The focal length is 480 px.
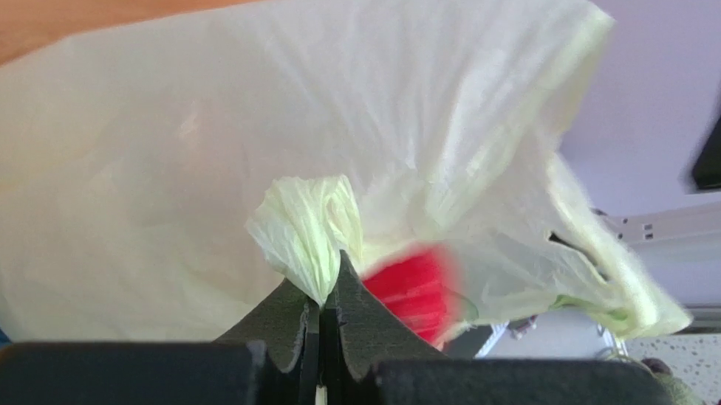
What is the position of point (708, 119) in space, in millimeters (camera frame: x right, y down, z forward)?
(513, -124, 741)

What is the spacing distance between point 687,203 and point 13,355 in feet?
3.12

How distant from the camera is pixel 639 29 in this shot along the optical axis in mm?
746

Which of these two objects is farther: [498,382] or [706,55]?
[706,55]

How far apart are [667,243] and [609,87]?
0.38m

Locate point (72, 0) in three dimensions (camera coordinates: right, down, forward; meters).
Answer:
(-0.216, -0.152, 0.339)

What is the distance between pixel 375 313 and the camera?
0.310ft

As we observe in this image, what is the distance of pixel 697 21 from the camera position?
70.2cm

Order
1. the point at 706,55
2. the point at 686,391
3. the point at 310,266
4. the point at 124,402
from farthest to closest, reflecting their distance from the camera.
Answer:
the point at 686,391, the point at 706,55, the point at 310,266, the point at 124,402

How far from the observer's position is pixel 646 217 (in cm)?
52.8

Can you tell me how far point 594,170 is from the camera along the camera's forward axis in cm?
87.2

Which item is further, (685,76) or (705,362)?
(705,362)

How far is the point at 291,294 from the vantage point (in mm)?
102

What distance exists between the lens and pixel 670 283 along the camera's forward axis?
860mm

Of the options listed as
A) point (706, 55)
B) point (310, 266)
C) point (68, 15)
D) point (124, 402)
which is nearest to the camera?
point (124, 402)

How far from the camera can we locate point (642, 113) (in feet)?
2.58

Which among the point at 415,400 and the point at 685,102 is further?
the point at 685,102

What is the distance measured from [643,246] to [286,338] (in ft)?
1.78

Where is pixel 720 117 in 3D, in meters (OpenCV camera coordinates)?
(0.110, -0.026, 0.153)

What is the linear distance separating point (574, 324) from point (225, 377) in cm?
90.9

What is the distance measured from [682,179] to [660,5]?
273mm

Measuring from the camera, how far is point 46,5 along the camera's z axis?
0.33 meters

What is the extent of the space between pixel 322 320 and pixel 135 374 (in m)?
0.06
